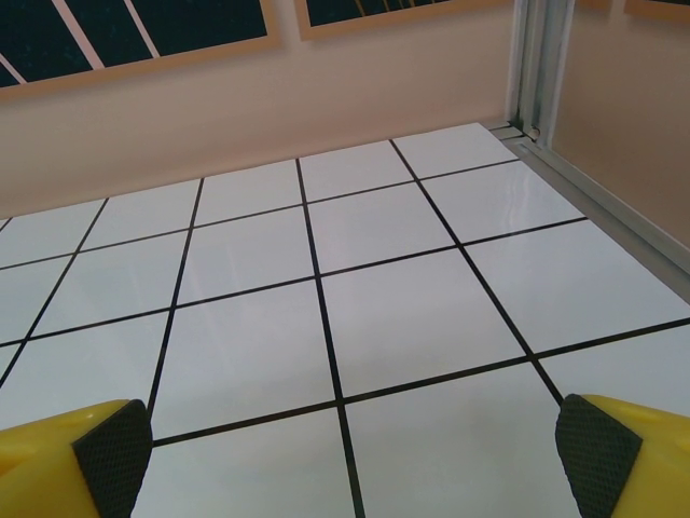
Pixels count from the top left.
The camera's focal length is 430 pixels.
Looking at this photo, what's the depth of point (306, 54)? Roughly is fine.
Estimated at 42cm.

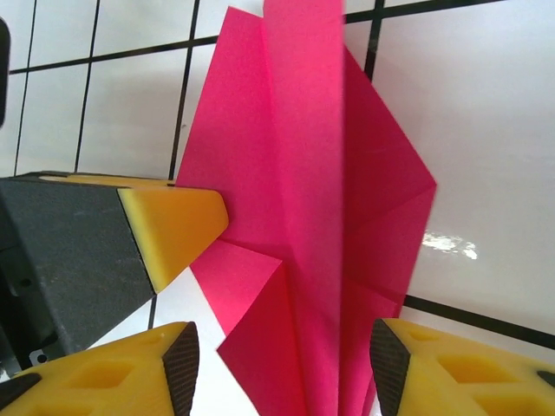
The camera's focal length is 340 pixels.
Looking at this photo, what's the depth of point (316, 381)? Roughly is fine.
Estimated at 11cm.

